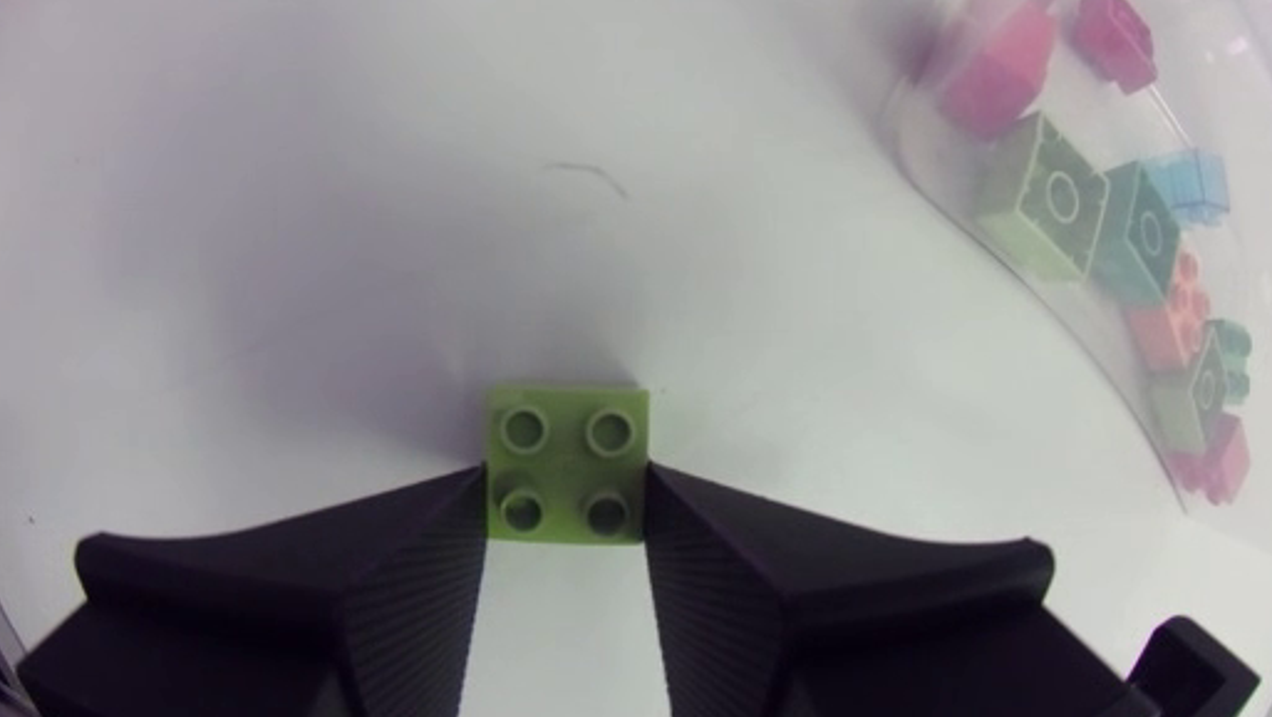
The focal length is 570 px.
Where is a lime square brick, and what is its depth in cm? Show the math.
Location: (571, 432)
Edge pixels: (486, 463), (645, 467)
Apparent span = √((645 - 486)² + (467 - 463)²) = 159 px
Physical span ≈ 3.0 cm
Depth = focal length × physical span / apparent span = 570 × 3.0 / 159 = 10.8 cm
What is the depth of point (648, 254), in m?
0.126
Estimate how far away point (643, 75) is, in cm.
12.8
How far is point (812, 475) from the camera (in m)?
0.123
